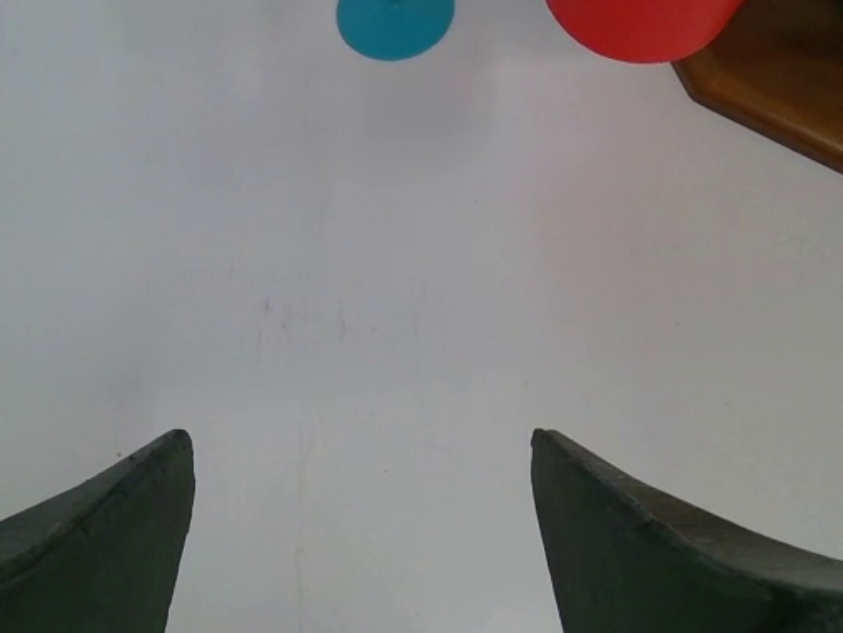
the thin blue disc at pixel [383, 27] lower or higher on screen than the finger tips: higher
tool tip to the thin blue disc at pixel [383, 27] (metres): 0.348
